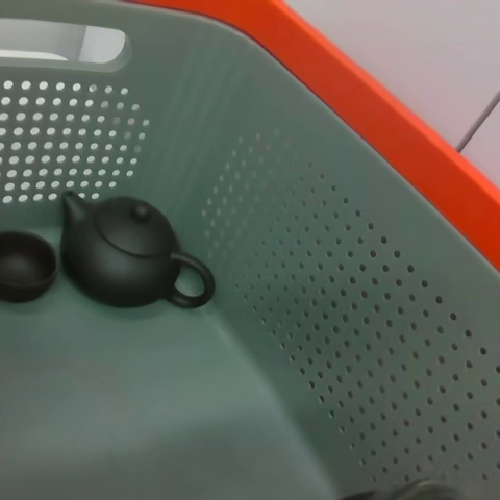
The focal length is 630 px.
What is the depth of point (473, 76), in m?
0.317
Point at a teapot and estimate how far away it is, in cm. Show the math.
Location: (123, 257)
Opposite edges: (61, 245), (198, 259)
Size in the image = sqrt((198 - 61)**2 + (259 - 245)**2) = 138 px
True size ~ 9.0 cm
Distance from the camera = focal length * true size / size in the image = 630 * 9.0 / 138 = 41.1 cm
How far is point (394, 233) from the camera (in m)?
0.315
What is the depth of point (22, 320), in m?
0.381
